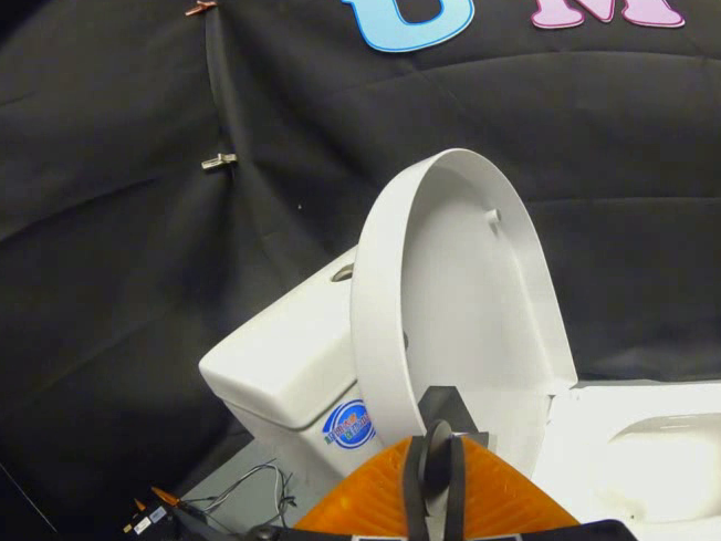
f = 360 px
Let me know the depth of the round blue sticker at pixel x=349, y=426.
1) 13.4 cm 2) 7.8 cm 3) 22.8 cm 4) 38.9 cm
3
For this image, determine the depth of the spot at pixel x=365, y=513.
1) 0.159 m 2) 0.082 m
2
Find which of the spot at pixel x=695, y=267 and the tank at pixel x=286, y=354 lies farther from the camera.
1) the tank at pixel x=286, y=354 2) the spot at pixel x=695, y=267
2
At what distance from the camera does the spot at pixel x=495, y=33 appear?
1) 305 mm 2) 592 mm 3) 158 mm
2
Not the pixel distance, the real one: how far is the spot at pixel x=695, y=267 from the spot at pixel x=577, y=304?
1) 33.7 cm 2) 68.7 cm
1
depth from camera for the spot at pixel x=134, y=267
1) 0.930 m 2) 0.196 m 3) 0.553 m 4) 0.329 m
1
